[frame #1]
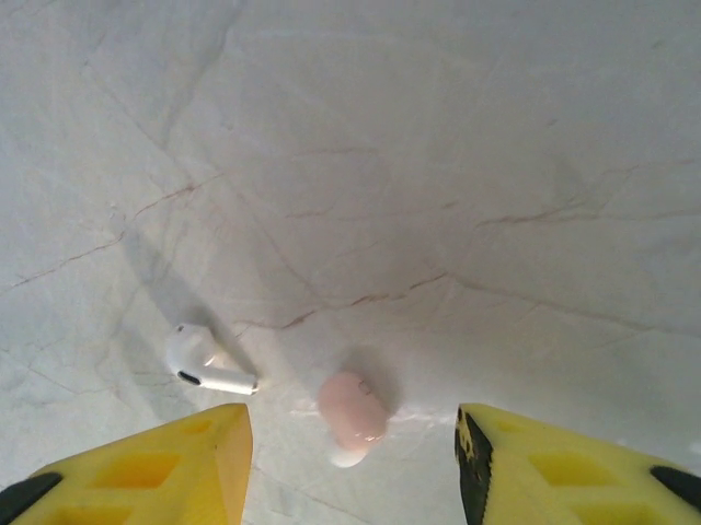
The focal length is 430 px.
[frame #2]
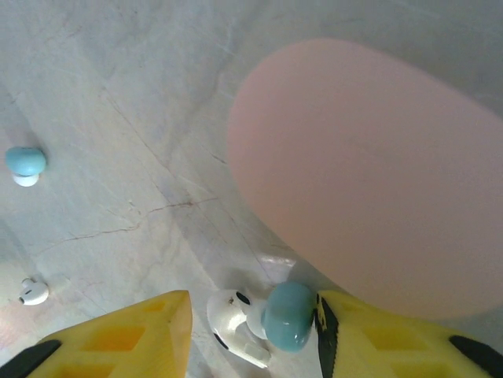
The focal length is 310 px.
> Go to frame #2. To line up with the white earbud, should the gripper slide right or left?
Left
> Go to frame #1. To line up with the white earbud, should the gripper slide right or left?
Left
